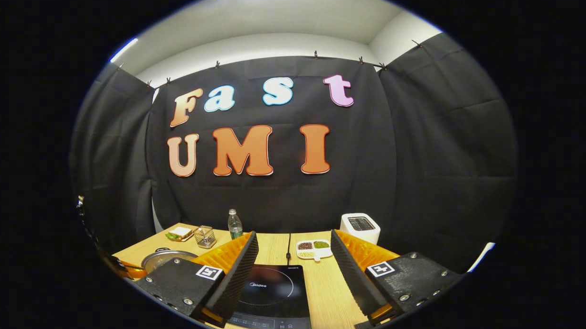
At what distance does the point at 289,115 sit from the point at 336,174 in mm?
481

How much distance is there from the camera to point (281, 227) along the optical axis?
2.790ft

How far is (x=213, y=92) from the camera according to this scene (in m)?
0.854

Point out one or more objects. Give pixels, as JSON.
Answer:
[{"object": "pot", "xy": [164, 258]}, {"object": "cooktop", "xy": [271, 291]}]

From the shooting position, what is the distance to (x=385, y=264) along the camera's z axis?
0.060 m

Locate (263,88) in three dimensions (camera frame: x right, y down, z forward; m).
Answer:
(-0.191, -0.571, 0.880)

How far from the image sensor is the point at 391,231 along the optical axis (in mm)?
780

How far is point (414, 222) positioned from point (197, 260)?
3.339 ft

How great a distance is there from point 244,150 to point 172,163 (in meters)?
0.548

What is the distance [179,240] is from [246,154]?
68.7cm

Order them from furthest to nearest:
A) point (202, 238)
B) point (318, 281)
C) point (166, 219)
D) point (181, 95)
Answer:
point (181, 95), point (166, 219), point (202, 238), point (318, 281)

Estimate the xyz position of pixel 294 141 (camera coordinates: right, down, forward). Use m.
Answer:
(0.010, -0.150, 0.868)

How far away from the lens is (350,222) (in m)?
0.528

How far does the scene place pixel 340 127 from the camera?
87.2 centimetres

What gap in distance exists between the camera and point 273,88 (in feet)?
2.898

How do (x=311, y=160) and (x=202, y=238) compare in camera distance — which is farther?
(x=311, y=160)

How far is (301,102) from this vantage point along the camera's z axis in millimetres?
874

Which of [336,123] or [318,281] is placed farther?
[336,123]
